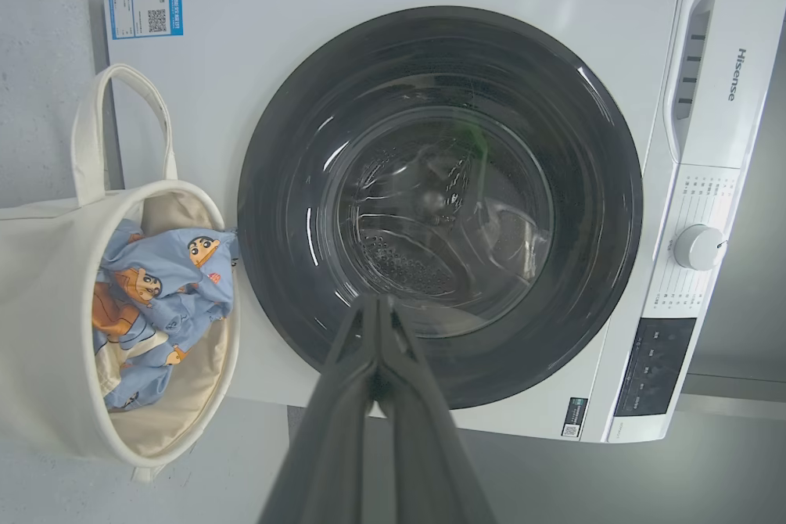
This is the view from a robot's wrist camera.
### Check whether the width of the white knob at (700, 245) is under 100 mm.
Yes.

